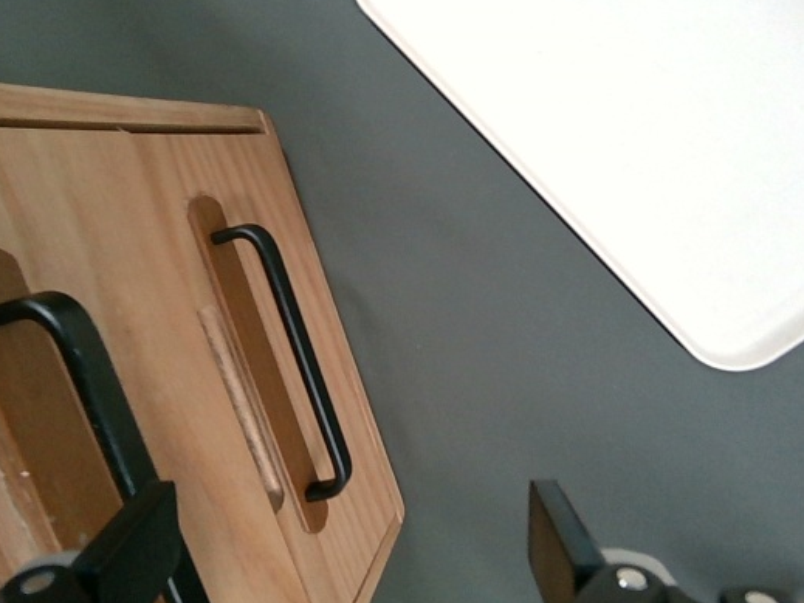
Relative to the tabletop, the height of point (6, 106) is 22.9 centimeters.
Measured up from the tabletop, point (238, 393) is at 15.7 centimeters.
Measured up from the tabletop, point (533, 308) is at 0.0 centimeters.
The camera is 42.0 centimeters above the tabletop.
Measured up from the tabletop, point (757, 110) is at 0.0 centimeters.
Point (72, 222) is 22.3 centimeters above the tabletop.
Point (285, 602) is 18.8 centimeters above the tabletop.
